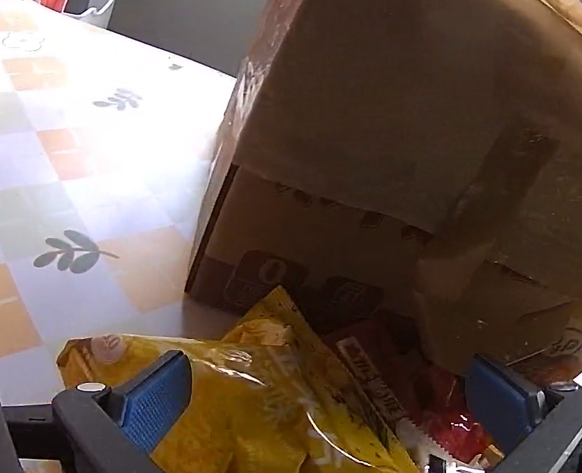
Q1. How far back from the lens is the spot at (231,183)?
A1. 23.3 cm

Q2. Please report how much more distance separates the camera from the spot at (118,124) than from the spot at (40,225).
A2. 9.7 cm

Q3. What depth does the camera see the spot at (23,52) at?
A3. 39.7 cm

